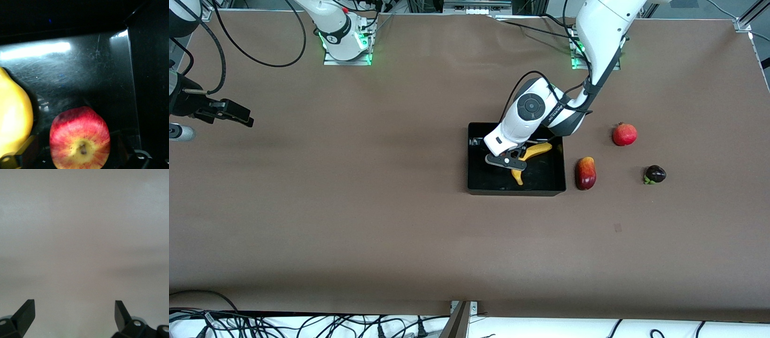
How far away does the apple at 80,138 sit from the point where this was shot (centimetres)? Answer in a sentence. I'd say 13cm.
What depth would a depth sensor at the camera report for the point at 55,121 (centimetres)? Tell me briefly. 16cm or so.
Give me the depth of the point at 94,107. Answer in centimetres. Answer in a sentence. It's about 19cm away.
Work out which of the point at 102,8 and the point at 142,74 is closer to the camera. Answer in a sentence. The point at 102,8 is the nearer one.
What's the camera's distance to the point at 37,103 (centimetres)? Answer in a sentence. The depth is 18cm.
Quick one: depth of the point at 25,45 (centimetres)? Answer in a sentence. That's 17cm.
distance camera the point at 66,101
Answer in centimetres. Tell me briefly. Maybe 19cm.
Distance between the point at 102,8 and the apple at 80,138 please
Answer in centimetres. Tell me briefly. About 13cm, straight-line.
